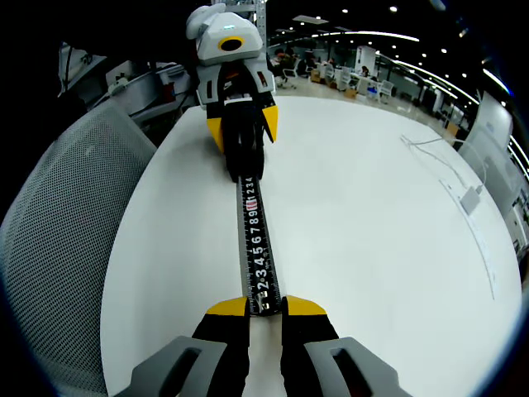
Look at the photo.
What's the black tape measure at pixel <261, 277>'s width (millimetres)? Side to side, the width of the black tape measure at pixel <261, 277> is about 22 millimetres.
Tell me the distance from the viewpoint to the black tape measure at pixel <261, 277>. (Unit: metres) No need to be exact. From the viewpoint of this photo, the black tape measure at pixel <261, 277> is 0.13 metres away.
